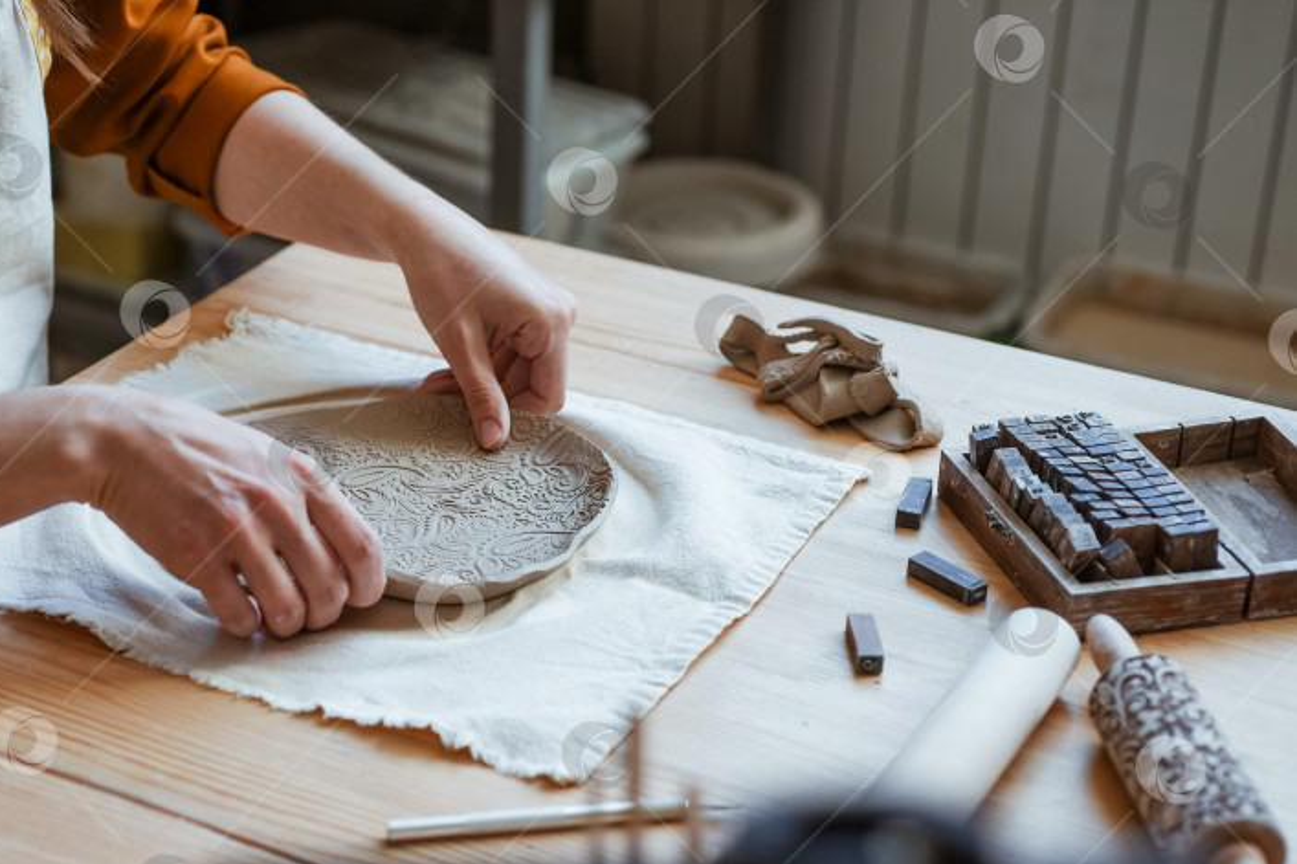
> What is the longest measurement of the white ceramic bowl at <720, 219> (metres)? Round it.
About 0.24 m
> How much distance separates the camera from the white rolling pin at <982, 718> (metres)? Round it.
About 0.95 m
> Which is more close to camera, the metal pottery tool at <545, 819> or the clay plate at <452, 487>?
The metal pottery tool
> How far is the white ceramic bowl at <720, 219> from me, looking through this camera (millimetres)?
About 2557 mm
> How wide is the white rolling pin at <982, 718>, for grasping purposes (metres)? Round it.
About 0.04 m
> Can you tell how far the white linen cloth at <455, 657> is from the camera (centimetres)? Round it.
About 102 cm
